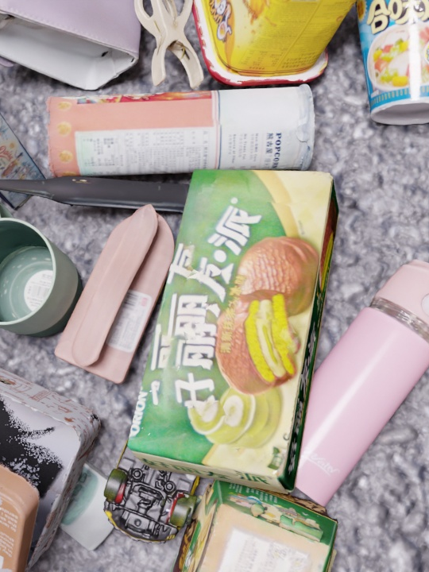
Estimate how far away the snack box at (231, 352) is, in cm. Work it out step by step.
Opposite edges: (263, 170), (212, 478)
True size parallel to the image plane ~ 23.9 cm
Size in the image = sqrt((263 - 212)**2 + (478 - 170)**2) = 312 px
Focal length ~ 730 px
Distance = focal length * true size / size in the image = 730 * 23.9 / 312 = 55.9 cm
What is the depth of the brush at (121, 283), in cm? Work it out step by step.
Opposite edges: (155, 210), (86, 371)
True size parallel to the image plane ~ 14.5 cm
Size in the image = sqrt((155 - 86)**2 + (371 - 210)**2) = 175 px
Distance = focal length * true size / size in the image = 730 * 14.5 / 175 = 60.5 cm
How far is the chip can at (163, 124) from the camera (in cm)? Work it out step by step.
Opposite edges: (48, 137), (314, 125)
True size parallel to the image plane ~ 22.3 cm
Size in the image = sqrt((314 - 48)**2 + (137 - 125)**2) = 266 px
Distance = focal length * true size / size in the image = 730 * 22.3 / 266 = 61.2 cm
